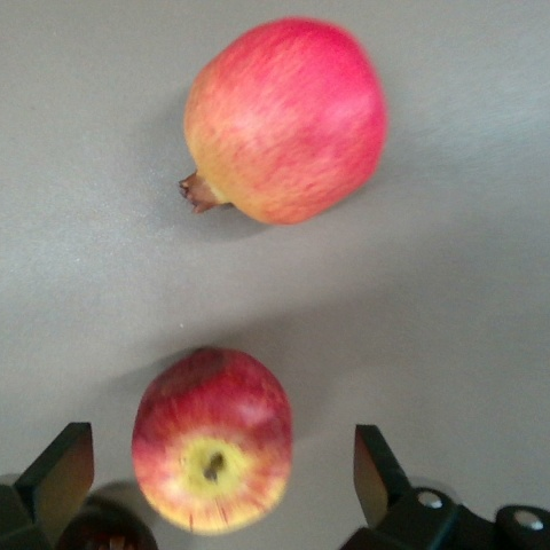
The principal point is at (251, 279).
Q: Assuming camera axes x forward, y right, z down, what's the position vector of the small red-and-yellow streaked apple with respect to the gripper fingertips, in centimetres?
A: (0.4, -0.3, -0.1)
